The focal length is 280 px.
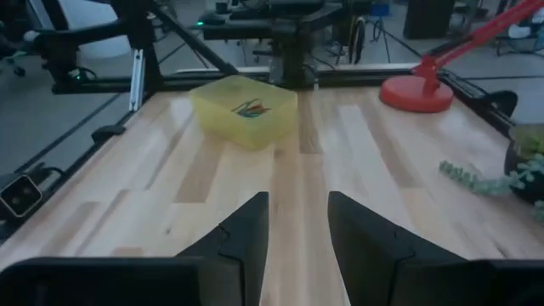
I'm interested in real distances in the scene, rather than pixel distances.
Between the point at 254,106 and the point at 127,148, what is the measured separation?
0.243 m

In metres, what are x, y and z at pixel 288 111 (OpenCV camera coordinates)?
(0.026, -0.076, 0.489)

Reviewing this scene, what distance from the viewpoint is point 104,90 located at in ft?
2.368

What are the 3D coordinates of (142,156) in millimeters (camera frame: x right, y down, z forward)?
(-224, 4, 471)

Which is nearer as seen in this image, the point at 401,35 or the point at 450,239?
the point at 450,239

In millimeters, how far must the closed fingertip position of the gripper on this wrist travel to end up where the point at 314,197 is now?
274

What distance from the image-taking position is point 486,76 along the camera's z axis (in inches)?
117.17

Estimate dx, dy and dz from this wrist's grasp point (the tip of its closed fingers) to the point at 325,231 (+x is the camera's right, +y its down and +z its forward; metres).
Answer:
(0.051, 0.073, 0.219)

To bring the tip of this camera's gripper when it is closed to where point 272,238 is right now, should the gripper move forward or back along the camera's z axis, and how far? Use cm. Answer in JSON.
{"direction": "forward", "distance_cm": 21.4}

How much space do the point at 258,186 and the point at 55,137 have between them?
7.646 ft

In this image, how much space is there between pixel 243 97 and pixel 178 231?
0.300 meters

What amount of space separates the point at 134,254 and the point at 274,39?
545 mm

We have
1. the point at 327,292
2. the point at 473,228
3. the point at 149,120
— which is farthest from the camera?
the point at 149,120

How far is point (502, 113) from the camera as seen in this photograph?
0.544 meters

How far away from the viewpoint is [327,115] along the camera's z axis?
1.884 ft

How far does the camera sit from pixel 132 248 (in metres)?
0.317

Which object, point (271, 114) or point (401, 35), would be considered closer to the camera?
point (271, 114)

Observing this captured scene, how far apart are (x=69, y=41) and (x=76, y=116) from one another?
6.747 feet

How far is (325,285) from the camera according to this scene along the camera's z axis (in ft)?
0.897

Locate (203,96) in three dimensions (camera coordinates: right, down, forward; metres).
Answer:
(-0.137, -0.114, 0.541)

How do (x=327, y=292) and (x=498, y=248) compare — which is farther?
(x=498, y=248)

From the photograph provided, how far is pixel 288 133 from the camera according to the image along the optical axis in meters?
0.518

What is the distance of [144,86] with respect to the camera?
0.693m

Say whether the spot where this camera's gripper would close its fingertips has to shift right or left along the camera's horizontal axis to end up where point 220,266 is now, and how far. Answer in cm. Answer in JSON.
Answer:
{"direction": "left", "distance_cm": 1.9}

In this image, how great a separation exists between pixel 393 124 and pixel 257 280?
516 millimetres

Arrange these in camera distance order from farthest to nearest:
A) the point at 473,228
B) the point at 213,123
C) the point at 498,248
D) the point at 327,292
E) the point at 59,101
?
the point at 59,101 > the point at 213,123 > the point at 473,228 > the point at 498,248 > the point at 327,292

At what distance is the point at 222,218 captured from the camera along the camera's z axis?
1.150 feet
